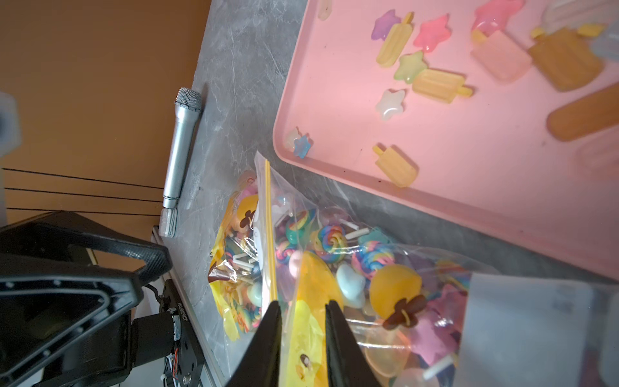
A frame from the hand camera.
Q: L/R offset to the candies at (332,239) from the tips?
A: Right: 2.0 centimeters.
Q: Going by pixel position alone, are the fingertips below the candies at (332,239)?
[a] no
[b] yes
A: [b] yes
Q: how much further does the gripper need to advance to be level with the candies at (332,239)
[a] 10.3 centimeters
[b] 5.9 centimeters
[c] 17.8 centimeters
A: [b] 5.9 centimeters
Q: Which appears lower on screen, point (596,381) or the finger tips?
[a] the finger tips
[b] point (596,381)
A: [b] point (596,381)
